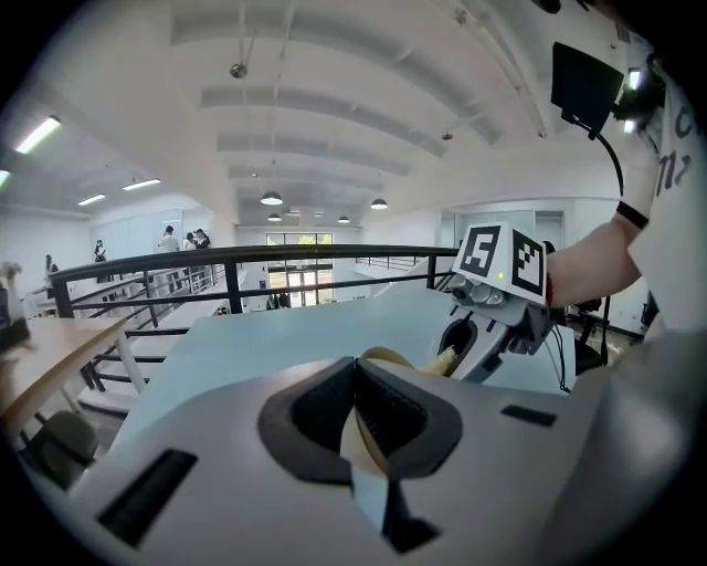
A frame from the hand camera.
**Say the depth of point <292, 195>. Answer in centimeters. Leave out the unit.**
493.5

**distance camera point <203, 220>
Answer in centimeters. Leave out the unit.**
344.0

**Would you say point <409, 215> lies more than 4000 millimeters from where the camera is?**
Yep

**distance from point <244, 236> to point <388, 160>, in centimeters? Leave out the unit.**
528.7

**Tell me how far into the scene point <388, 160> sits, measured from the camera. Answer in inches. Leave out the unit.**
156.8

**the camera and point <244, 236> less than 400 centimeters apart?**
Nope

